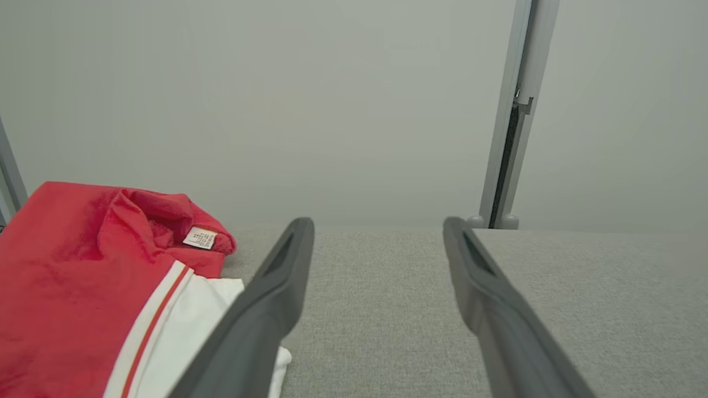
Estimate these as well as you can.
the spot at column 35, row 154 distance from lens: 85.0 cm
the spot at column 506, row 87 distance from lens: 69.8 cm
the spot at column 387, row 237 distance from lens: 45.2 cm
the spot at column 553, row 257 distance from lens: 39.8 cm
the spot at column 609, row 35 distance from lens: 64.8 cm
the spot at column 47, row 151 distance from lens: 84.4 cm
